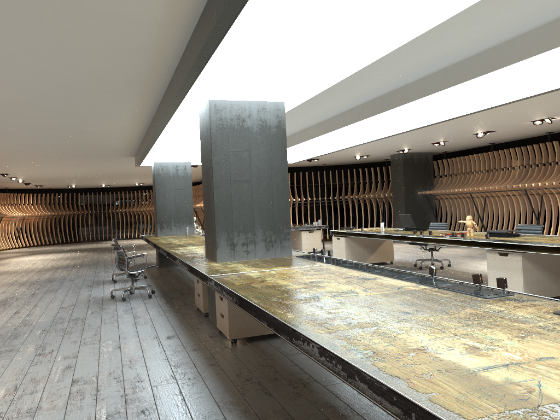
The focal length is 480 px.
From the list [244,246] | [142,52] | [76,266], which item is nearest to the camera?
[142,52]

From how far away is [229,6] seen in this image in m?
2.90

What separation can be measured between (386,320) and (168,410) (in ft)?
5.70

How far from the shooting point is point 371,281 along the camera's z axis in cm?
353

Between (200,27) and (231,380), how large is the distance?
2.70 m

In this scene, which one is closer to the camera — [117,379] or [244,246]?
[117,379]

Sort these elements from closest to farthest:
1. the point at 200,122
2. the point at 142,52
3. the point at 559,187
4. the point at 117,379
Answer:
the point at 117,379 → the point at 142,52 → the point at 200,122 → the point at 559,187

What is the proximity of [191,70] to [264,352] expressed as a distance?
260 cm

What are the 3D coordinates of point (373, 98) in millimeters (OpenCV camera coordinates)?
(1307, -1443, 6797)

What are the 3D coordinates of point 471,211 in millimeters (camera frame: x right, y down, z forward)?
(5479, 294, 13901)

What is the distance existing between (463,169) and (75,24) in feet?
41.0

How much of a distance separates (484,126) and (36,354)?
909cm

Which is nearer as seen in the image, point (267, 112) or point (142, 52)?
point (142, 52)

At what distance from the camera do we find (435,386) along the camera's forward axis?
4.93ft

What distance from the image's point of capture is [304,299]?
2995 millimetres

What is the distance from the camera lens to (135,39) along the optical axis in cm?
405

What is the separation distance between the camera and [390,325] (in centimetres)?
226

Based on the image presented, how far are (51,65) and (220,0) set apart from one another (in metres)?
2.43

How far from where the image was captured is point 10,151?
10.3m

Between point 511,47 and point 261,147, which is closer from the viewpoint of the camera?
point 511,47

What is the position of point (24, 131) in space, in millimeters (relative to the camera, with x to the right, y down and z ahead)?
(-4229, -1163, 8037)

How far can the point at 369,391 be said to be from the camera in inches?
63.8

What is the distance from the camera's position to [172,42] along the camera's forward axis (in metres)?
4.17
